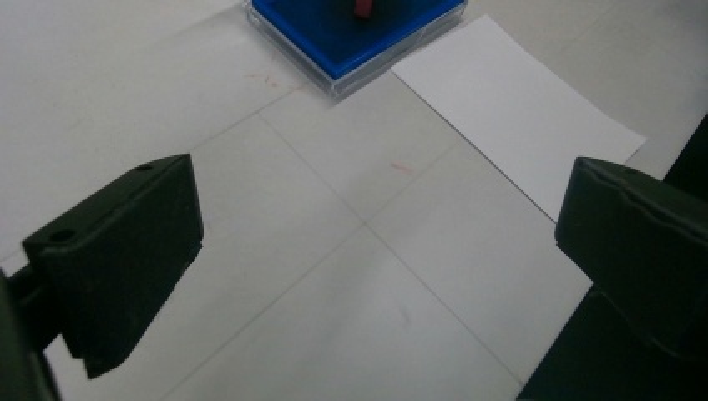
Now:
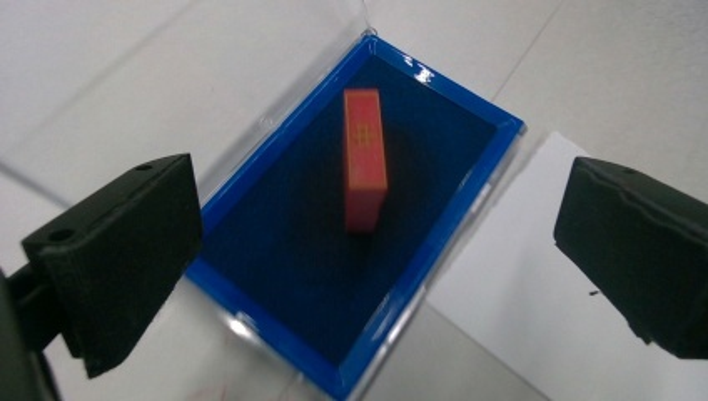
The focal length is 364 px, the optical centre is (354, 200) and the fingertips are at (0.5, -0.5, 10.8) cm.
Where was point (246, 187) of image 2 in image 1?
out of view
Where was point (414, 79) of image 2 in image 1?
out of view
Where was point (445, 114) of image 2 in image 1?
out of view
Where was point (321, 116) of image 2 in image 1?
out of view
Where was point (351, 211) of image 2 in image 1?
[358, 1]
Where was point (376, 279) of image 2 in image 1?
[366, 38]
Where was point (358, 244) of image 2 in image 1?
[359, 23]
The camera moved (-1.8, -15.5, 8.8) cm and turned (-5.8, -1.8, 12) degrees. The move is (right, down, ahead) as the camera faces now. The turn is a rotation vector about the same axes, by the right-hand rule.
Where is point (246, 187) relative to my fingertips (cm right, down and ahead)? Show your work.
Same point in image 1: out of view, so can't triangulate
Depth by eye ≈ 14.2 cm
Right of the camera = (x − centre x) × depth ÷ focal length = (246 − 354) × 14.2 ÷ 364 = -4.2 cm
Down from the camera = (y − centre y) × depth ÷ focal length = (187 − 200) × 14.2 ÷ 364 = -0.5 cm
Offset = (right, down, depth) − fingertips = (-4.2, -0.5, 14.2) − (0.5, -0.5, 10.8) = (-4.7, 0.0, 3.4) cm
Is that point where the fingertips would close? no
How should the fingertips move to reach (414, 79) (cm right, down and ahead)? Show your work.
Same point in image 1: out of view, so can't triangulate
Depth by eye ≈ 16.4 cm
Right of the camera = (x − centre x) × depth ÷ focal length = (414 − 354) × 16.4 ÷ 364 = 2.7 cm
Down from the camera = (y − centre y) × depth ÷ focal length = (79 − 200) × 16.4 ÷ 364 = -5.5 cm
Offset = (right, down, depth) − fingertips = (2.7, -5.5, 16.4) − (0.5, -0.5, 10.8) = (2.2, -5.0, 5.6) cm
Is that point where the fingertips would close? no
